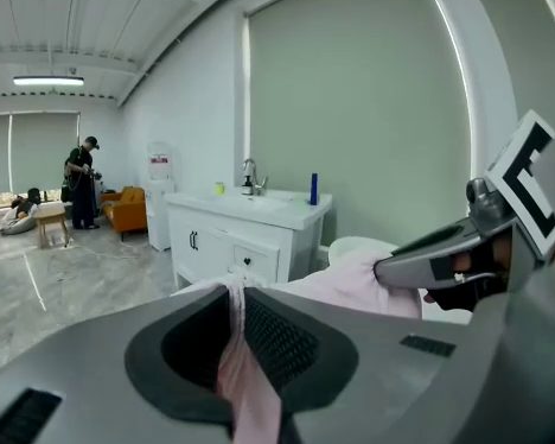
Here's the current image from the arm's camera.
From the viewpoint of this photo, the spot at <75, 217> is 194.5 cm away.
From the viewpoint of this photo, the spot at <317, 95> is 108.8 cm away.
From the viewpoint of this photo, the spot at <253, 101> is 133.6 cm away.
